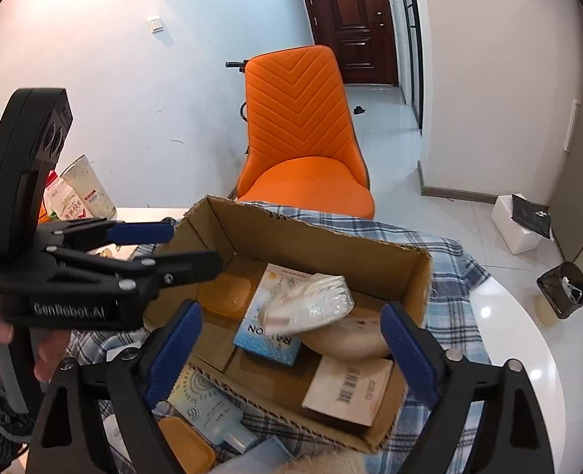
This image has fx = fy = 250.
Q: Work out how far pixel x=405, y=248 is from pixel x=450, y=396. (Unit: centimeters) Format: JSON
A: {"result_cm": 12}
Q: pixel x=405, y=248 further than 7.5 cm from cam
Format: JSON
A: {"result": true}
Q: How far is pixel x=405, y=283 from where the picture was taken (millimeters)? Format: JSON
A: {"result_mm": 186}
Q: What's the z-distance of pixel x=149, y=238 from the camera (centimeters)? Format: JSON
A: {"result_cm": 18}
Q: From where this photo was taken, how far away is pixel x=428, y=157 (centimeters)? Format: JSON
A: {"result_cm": 117}
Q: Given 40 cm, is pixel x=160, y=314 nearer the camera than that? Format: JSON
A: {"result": true}
